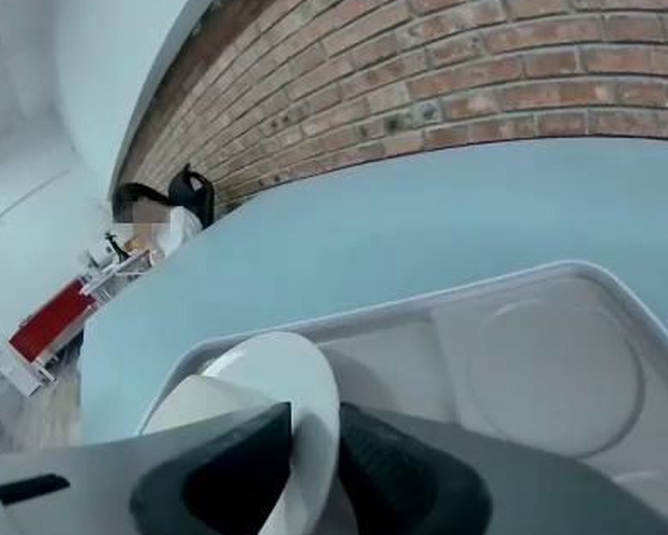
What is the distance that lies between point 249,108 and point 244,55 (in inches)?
7.20

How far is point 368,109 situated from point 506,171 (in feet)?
1.343

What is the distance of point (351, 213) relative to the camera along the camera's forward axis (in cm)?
42.6

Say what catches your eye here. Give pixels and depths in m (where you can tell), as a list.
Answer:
- tray (546, 367): 0.103 m
- plate (302, 375)

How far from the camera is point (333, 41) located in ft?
1.771

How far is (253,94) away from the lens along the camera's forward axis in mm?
771

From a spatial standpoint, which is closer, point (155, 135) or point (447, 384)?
point (447, 384)

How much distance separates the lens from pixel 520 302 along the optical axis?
141 mm

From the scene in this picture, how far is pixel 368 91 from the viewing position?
1.918ft

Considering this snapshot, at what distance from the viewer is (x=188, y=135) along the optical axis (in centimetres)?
111.2

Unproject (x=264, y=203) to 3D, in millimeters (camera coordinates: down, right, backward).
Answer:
(-203, -215, -780)

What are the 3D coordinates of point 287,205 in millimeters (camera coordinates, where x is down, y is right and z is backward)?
(-161, -120, -647)

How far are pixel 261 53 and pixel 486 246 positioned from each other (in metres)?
0.850

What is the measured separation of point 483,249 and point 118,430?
1.337ft

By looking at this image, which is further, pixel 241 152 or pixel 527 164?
pixel 241 152

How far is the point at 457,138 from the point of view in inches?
21.45

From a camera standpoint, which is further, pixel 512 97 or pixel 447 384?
pixel 512 97

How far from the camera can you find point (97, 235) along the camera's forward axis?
257.7 cm
